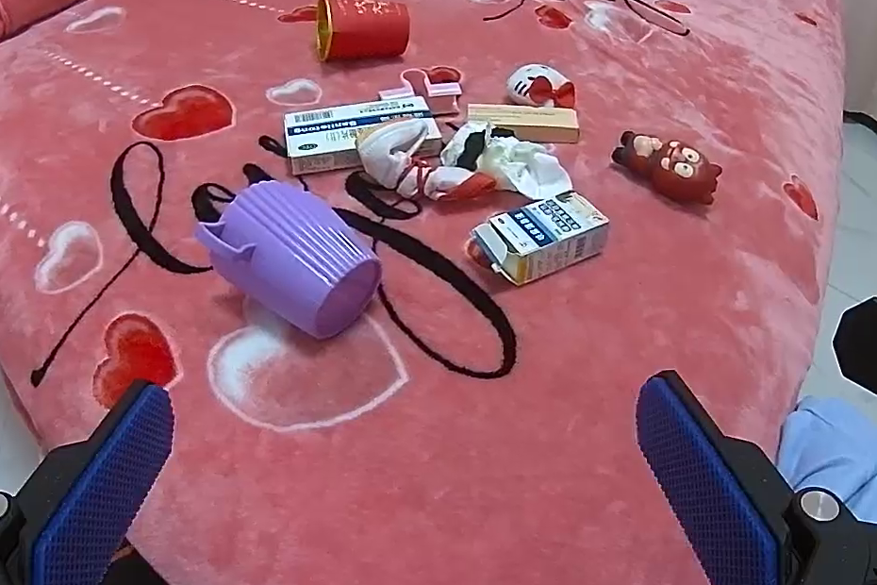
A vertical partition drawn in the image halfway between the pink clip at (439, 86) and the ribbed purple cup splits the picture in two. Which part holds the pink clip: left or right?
Right

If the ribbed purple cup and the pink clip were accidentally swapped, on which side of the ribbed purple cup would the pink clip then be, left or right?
Left

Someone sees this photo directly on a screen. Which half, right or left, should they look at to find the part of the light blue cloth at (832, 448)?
Right

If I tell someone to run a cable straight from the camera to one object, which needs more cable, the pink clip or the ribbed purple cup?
The pink clip

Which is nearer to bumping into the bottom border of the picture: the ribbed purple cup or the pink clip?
The ribbed purple cup

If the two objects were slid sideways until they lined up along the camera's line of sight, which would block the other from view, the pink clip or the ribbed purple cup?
The ribbed purple cup

